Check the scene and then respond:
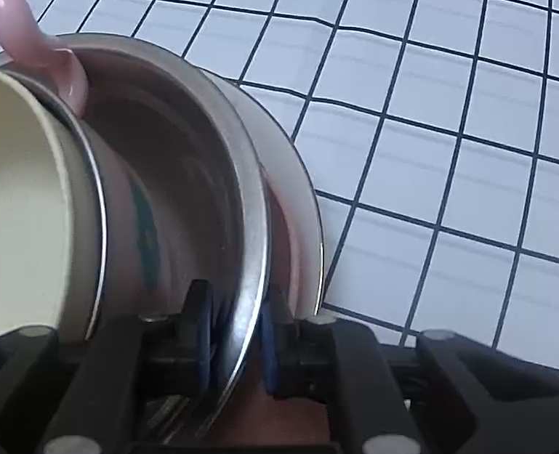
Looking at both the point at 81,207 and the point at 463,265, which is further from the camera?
the point at 463,265

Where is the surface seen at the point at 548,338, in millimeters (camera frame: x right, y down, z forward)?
(114, 50, 207)

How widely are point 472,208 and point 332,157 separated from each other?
6.9 cm

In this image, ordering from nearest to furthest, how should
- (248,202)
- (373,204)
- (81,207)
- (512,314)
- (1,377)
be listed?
1. (1,377)
2. (81,207)
3. (248,202)
4. (512,314)
5. (373,204)

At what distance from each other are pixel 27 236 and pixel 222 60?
15.9 centimetres

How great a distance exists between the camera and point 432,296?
222 mm

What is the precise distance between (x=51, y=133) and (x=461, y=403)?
10.3 centimetres

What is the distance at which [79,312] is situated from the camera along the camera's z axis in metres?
0.112

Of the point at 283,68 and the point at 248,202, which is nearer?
the point at 248,202

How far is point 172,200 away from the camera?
0.167 m

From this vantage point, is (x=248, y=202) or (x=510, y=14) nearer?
(x=248, y=202)

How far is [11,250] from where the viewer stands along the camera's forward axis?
158mm

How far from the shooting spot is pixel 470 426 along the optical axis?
0.067 m

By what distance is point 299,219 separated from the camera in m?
0.185

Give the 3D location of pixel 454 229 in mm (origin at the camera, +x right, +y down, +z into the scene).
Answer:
(77, 2, 229)

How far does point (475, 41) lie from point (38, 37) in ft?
0.693

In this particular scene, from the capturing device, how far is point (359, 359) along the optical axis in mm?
88

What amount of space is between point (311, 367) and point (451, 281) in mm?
140

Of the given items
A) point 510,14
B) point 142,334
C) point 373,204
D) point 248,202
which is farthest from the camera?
point 510,14

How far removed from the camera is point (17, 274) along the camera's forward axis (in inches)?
6.15

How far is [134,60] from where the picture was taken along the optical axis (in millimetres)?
166

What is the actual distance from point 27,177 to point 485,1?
248 mm

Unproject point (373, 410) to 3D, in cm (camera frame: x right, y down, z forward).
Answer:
(1.3, 2.5, 7.0)
